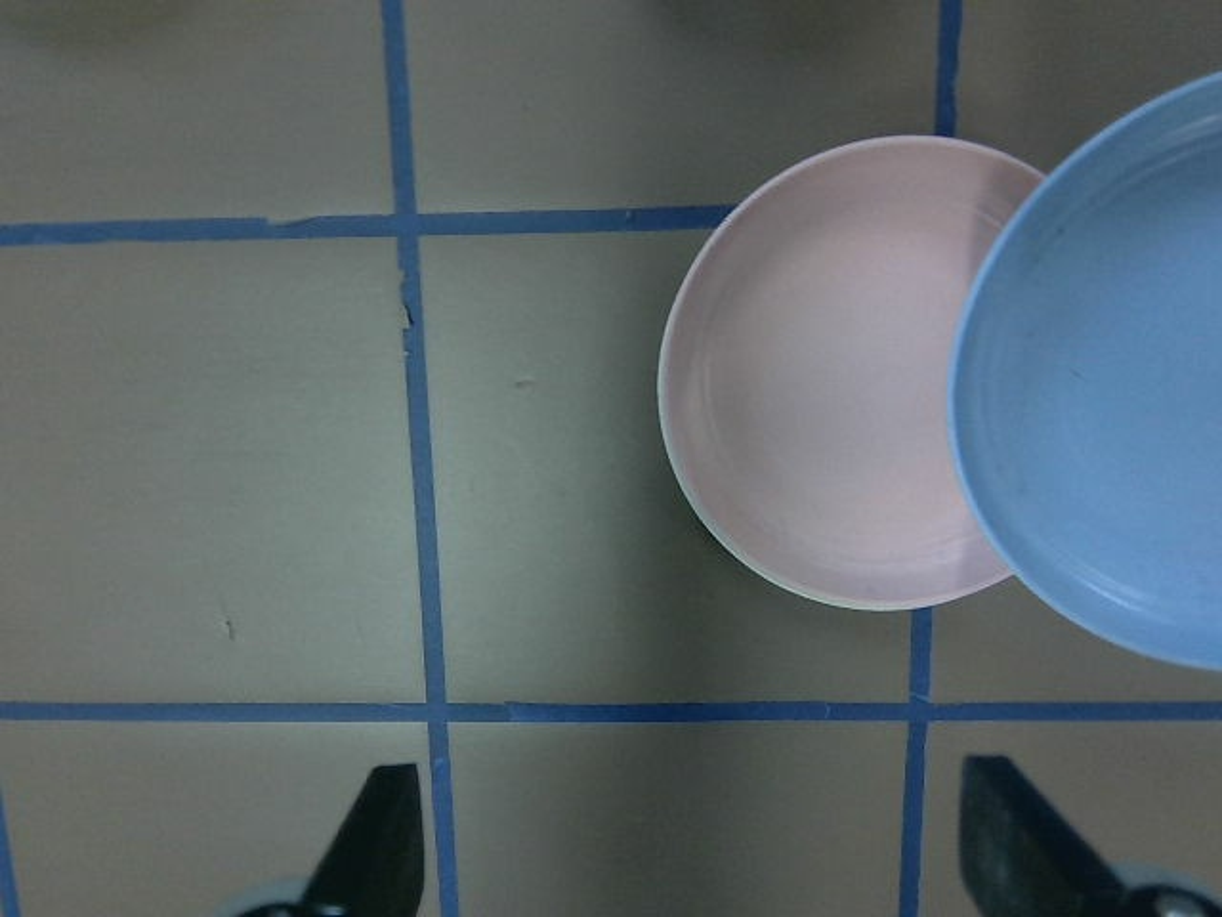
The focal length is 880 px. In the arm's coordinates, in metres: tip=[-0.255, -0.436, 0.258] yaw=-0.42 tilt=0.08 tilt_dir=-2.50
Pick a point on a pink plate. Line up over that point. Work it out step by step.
Pink plate: pixel (823, 383)
Spot straight below the gripper: (664, 479)
Gap right in the image ≈ 0.075 m
Gap up in the image ≈ 0.046 m
Image right, in the arm's axes = (cos(yaw), sin(yaw)) = (cos(-0.42), sin(-0.42)) = (0.913, -0.408)
Image up, in the arm's axes = (-sin(yaw), cos(yaw)) = (0.408, 0.913)
Move = gap right × image right + gap up × image up = 0.075 × (0.913, -0.408) + 0.046 × (0.408, 0.913) = (0.087, 0.011) m
New position = tip + move = (-0.255, -0.436) + (0.087, 0.011) = (-0.168, -0.425) m
Distance to move = √(0.087² + 0.011²) = 0.088 m
Already lined up (within 0.02 m)? 0.088 ≥ 0.02, so no
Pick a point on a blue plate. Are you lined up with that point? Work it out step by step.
Blue plate: pixel (1119, 383)
Spot straight below the gripper: (664, 479)
Gap right in the image ≈ 0.185 m
Gap up in the image ≈ 0.050 m
Image right, in the arm's axes = (cos(yaw), sin(yaw)) = (cos(-0.42), sin(-0.42)) = (0.913, -0.408)
Image up, in the arm's axes = (-sin(yaw), cos(yaw)) = (0.408, 0.913)
Move = gap right × image right + gap up × image up = 0.185 × (0.913, -0.408) + 0.050 × (0.408, 0.913) = (0.189, -0.030) m
New position = tip + move = (-0.255, -0.436) + (0.189, -0.030) = (-0.066, -0.466) m
Distance to move = √(0.189² + (-0.030)²) = 0.191 m
Lined up (within 0.02 m)? 0.191 ≥ 0.02, so no
